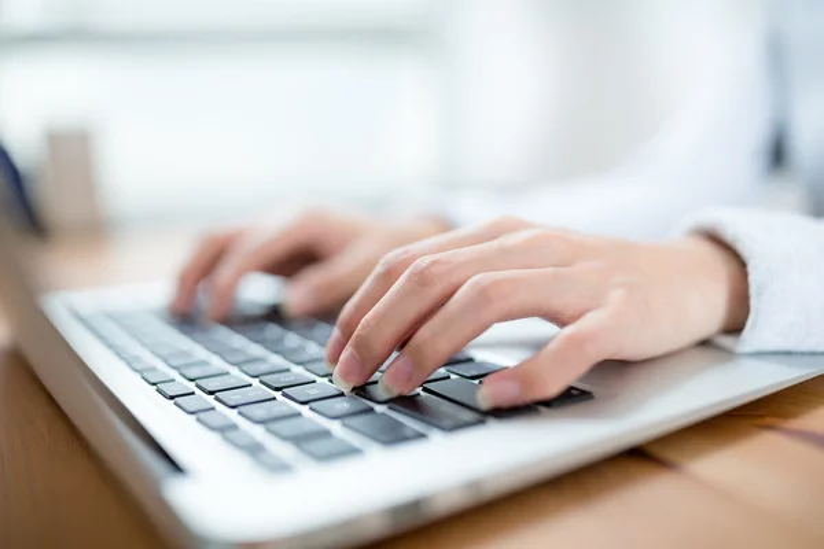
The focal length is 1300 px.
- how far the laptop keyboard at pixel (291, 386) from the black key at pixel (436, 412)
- 6.9 centimetres
